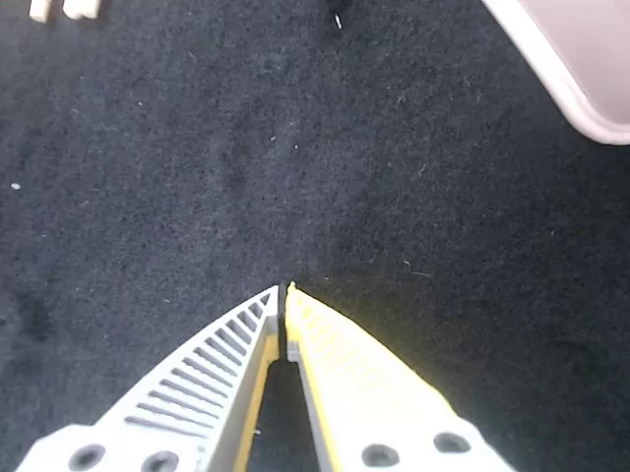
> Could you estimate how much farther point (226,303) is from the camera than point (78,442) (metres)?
Approximately 0.066 metres
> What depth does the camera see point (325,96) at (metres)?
Approximately 0.142 metres
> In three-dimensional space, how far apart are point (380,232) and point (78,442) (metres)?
Approximately 0.096 metres
